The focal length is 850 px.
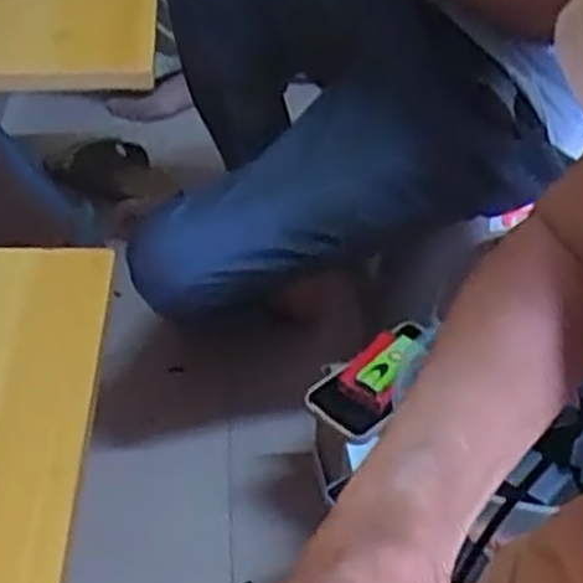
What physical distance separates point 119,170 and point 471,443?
1131 mm

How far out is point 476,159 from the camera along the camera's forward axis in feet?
2.818

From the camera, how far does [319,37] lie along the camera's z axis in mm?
1082

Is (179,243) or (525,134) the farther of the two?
(525,134)

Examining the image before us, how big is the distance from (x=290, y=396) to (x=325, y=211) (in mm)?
421

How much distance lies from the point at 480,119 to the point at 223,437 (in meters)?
0.444

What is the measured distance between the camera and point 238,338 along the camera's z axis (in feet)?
3.648

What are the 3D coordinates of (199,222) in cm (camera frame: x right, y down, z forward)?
(-8.5, -6.1, 78.5)

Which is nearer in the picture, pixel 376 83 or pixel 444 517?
pixel 444 517

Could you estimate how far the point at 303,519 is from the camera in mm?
911

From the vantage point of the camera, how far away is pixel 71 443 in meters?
0.389

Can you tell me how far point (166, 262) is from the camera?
779 mm

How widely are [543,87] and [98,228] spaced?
0.667 metres

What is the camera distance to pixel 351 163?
824 mm

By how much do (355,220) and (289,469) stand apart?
0.304 metres

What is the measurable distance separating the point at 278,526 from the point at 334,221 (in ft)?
1.104

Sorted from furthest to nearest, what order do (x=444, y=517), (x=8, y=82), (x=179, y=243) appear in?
(x=179, y=243) > (x=8, y=82) > (x=444, y=517)

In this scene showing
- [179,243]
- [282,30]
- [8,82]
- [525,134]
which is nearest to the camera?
[8,82]

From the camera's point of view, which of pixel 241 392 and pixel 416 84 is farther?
pixel 241 392

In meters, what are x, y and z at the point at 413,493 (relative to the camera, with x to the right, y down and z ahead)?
(0.036, 0.060, 0.249)

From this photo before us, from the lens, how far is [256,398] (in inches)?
45.76

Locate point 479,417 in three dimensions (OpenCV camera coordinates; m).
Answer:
(0.064, 0.044, 0.295)

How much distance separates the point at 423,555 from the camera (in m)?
0.233
